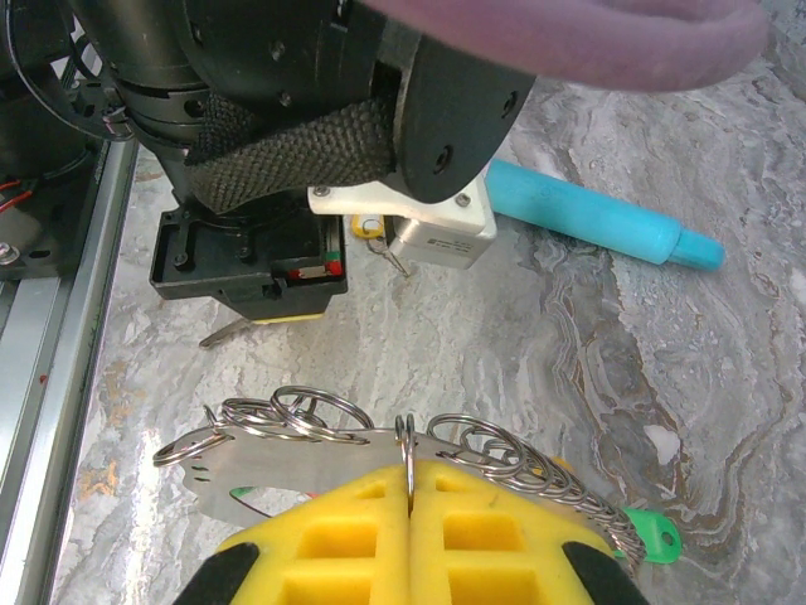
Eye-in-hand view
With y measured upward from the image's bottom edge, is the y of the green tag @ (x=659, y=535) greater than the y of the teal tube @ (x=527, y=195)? no
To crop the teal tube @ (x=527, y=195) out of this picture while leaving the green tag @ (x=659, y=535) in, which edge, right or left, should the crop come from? left
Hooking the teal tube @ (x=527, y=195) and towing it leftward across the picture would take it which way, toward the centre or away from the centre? toward the centre
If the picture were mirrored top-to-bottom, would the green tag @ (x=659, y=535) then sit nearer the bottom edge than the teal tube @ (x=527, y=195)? no
